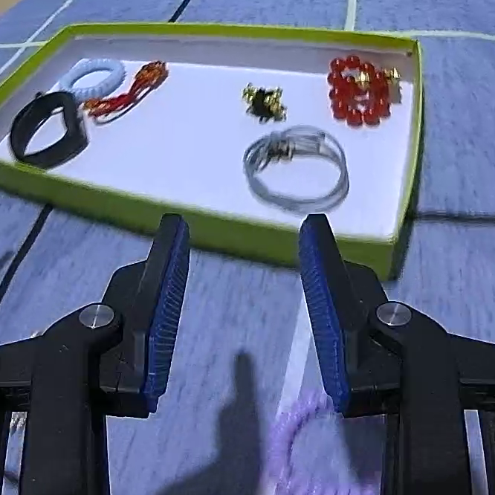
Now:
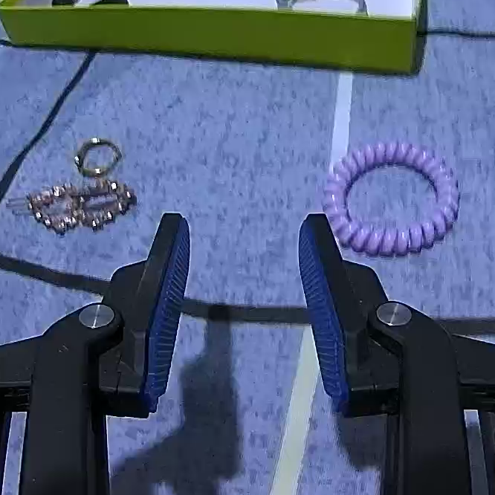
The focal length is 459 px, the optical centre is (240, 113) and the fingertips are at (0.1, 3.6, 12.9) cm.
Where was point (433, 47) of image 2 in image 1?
[419, 242]
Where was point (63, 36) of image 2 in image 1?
[16, 186]
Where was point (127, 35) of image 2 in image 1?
[79, 203]
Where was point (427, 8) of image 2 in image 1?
[420, 179]
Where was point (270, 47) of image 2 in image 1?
[232, 233]
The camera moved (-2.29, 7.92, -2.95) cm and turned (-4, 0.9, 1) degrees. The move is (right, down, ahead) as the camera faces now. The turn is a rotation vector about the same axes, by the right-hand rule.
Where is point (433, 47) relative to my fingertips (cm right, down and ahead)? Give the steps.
Same point in image 1: (419, 242)
Lens distortion: too large to triangulate
Depth by eye: about 23.0 cm
Right of the camera: about 10.4 cm
Down from the camera: about -3.6 cm
From the fingertips = (right, down, depth) - fingertips = (10.4, -3.6, 23.0) - (0.1, 3.6, 12.9) = (10.3, -7.2, 10.1) cm
Would the fingertips close on that exact spot? no
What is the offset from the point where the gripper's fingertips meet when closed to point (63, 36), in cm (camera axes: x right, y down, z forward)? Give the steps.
Same point in image 1: (16, 186)
Lens distortion: too large to triangulate
Depth by eye: about 28.1 cm
Right of the camera: about -11.6 cm
Down from the camera: about -5.1 cm
From the fingertips = (right, down, depth) - fingertips = (-11.6, -5.1, 28.1) - (0.1, 3.6, 12.9) = (-11.7, -8.7, 15.2) cm
Would the fingertips close on that exact spot? no
